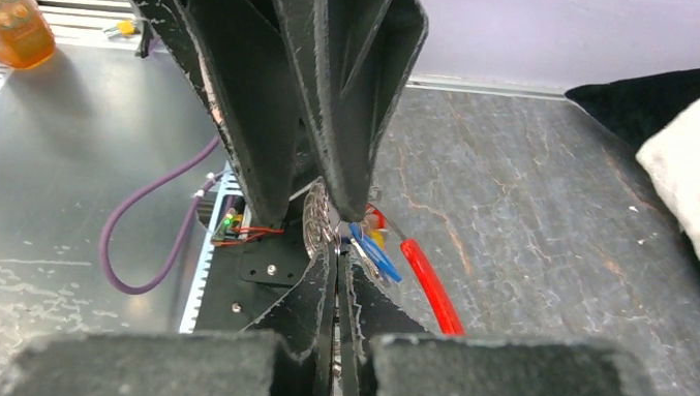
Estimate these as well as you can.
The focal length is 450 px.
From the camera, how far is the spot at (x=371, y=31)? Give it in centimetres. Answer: 14.3
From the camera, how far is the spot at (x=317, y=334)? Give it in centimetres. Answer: 7.6
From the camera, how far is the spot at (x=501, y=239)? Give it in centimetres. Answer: 52.3
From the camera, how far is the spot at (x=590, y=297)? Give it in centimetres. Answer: 48.8
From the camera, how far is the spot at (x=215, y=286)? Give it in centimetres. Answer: 46.4
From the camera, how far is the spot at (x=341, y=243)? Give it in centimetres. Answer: 14.9
